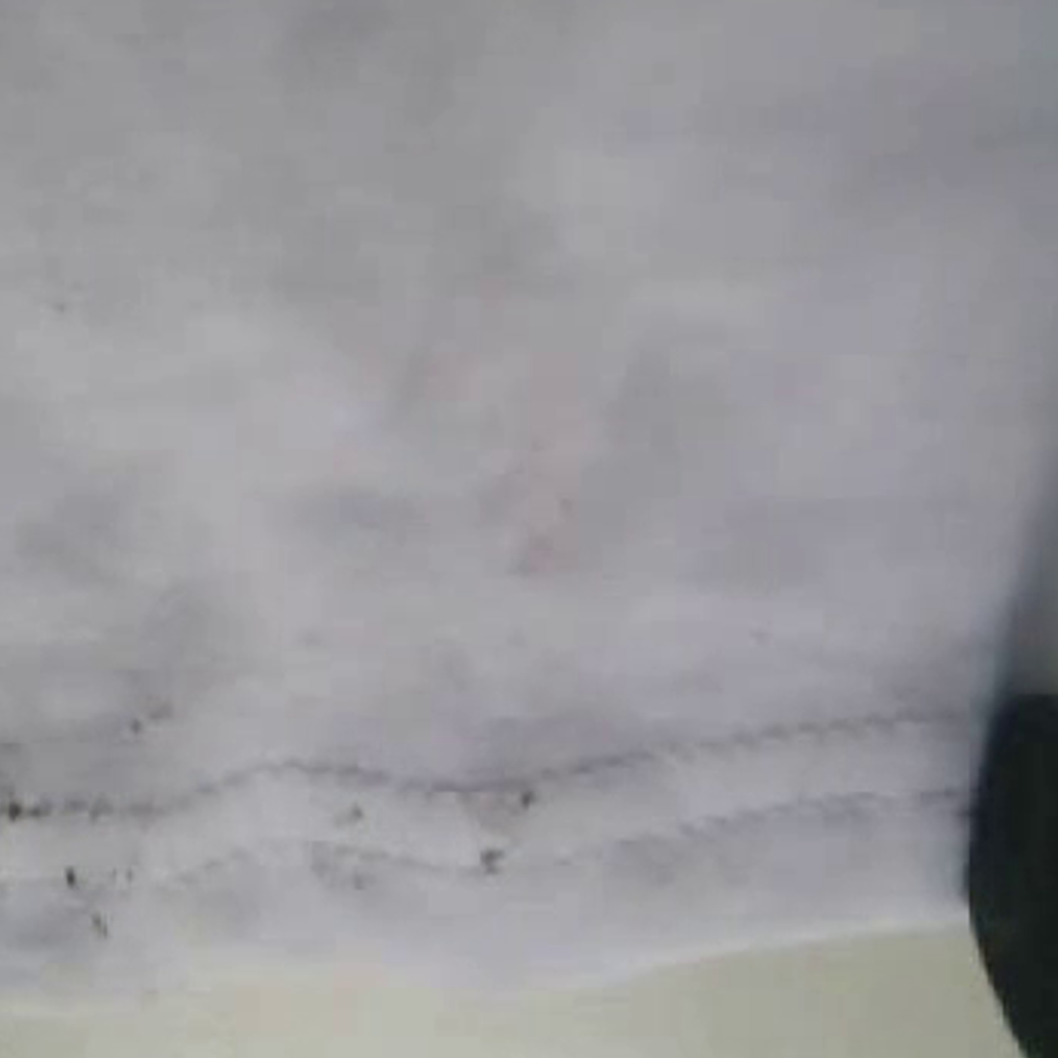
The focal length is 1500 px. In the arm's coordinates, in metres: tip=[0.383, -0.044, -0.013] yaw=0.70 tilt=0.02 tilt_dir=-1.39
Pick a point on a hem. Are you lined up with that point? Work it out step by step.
Hem: at (383, 821)
Where the gripper would land: (397, 819)
Error right in the image ≈ -0.001 m
Error up in the image ≈ -0.001 m
Image right, in the arm's axes = (cos(yaw), sin(yaw)) = (cos(0.70), sin(0.70)) = (0.765, 0.644)
Image up, in the arm's axes = (-sin(yaw), cos(yaw)) = (-0.644, 0.765)
Move = error right · image right + error up · image up = -0.001 · (0.765, 0.644) + (-0.001) · (-0.644, 0.765) = (0.000, -0.001) m
Target = tip + move = (0.383, -0.044) + (0.000, -0.001) = (0.383, -0.045) m
Distance to move = √(0.000² + (-0.001)²) = 0.001 m
Lined up (within 0.02 m)? 0.001 < 0.02, so yes
